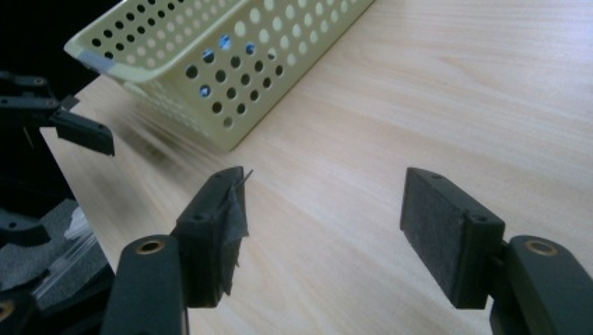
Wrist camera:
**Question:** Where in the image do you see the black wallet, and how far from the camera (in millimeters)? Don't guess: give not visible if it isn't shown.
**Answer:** not visible

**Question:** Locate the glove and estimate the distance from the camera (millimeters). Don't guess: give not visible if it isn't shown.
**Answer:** not visible

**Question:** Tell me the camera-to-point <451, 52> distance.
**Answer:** Point <451, 52> sits about 218 mm away.

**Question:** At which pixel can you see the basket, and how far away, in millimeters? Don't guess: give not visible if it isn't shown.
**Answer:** <231, 63>, 215 mm

